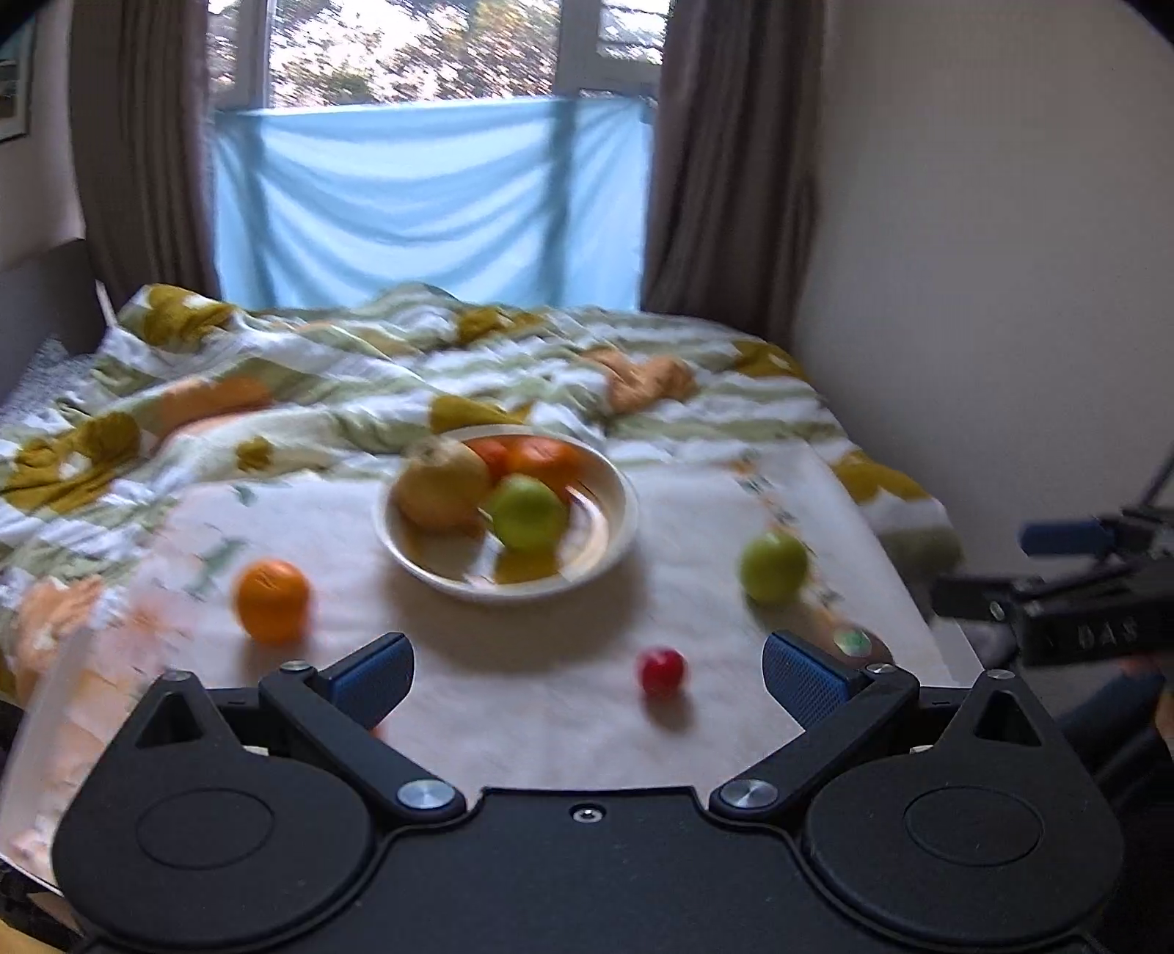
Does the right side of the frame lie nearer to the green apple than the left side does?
yes

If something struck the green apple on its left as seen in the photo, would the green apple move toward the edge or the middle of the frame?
the edge

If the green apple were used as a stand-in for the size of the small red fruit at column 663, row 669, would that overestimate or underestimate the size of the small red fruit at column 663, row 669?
overestimate

